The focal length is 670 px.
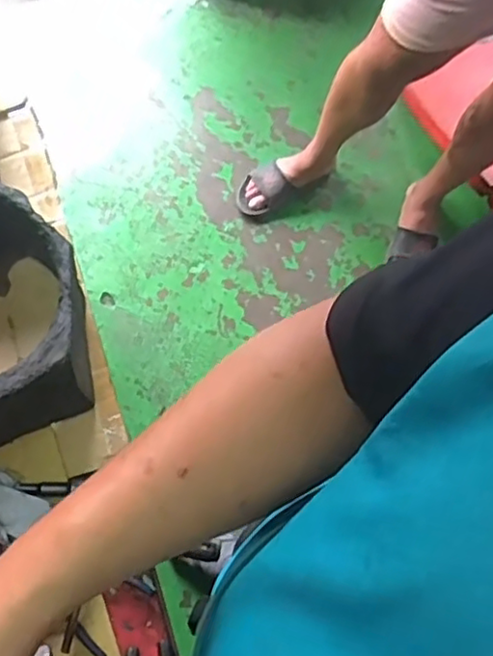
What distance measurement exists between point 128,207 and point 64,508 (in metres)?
1.368

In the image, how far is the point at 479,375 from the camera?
0.249m

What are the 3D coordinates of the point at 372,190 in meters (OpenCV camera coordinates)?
(0.294, -0.319, 1.779)

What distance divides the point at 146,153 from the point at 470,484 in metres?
1.595

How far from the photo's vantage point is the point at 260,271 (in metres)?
1.633

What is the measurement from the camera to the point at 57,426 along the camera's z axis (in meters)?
0.727

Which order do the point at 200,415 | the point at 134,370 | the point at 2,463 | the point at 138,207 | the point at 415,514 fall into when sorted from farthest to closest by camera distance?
the point at 138,207 → the point at 134,370 → the point at 2,463 → the point at 200,415 → the point at 415,514

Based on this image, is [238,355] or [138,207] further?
[138,207]

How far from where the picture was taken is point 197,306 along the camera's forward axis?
1581mm

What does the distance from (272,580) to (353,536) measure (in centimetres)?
6.5

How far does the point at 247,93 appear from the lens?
1.831m

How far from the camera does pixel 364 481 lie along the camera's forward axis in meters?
0.296

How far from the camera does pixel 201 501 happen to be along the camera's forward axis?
1.184 feet

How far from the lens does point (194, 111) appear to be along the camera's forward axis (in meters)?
1.801

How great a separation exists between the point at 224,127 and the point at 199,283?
1.432ft

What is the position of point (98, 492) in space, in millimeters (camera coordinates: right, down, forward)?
(-81, 91, 352)

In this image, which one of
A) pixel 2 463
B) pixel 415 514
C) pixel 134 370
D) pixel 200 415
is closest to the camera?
pixel 415 514

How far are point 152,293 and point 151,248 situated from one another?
0.112 m

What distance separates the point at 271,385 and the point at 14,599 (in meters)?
0.182

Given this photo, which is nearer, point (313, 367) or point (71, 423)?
point (313, 367)

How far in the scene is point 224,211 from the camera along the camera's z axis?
1671 mm

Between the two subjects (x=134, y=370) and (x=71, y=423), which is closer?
(x=71, y=423)

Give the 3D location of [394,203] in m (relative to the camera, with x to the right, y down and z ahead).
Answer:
(0.344, -0.285, 1.773)
